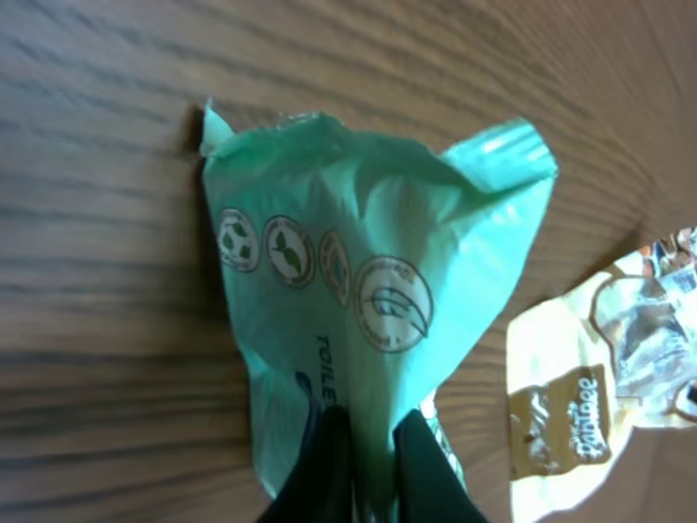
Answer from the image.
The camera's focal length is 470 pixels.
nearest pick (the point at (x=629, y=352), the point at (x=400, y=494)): The point at (x=400, y=494)
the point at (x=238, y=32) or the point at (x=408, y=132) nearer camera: The point at (x=238, y=32)
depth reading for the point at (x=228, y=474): 5.4in
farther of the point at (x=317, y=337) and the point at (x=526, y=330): The point at (x=526, y=330)
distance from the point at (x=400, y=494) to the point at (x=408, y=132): 4.9in
